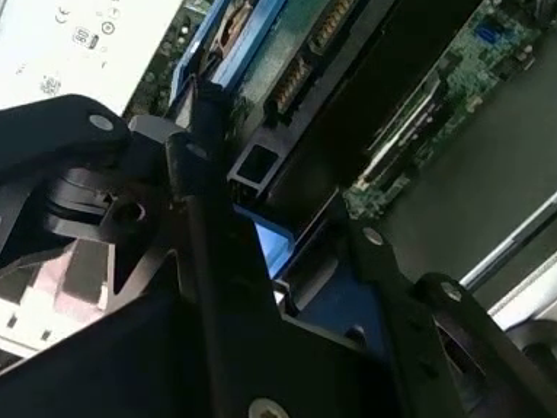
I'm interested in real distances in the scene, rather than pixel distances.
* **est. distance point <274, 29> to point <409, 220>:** 37 centimeters
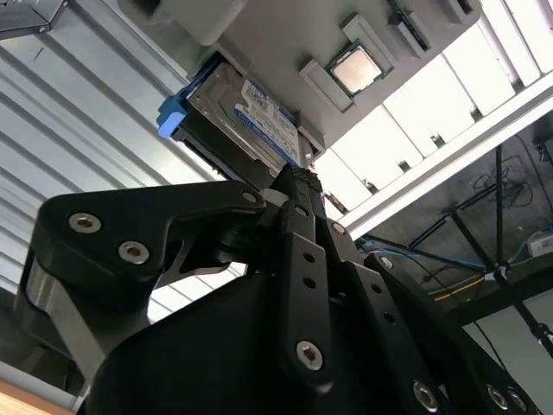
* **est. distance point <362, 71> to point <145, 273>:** 27 centimeters
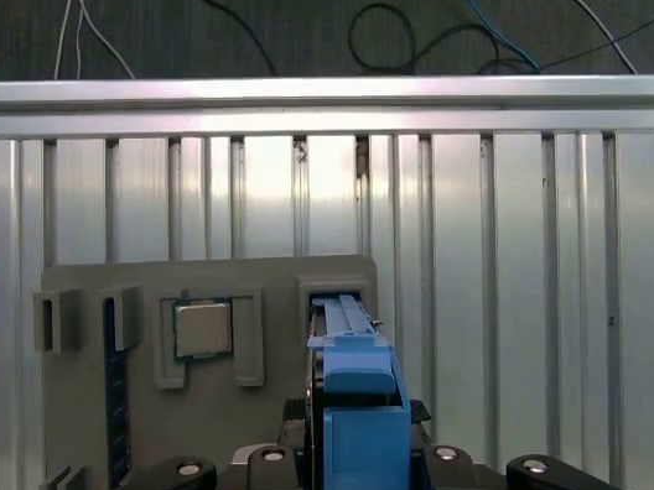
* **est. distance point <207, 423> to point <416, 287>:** 16 centimeters
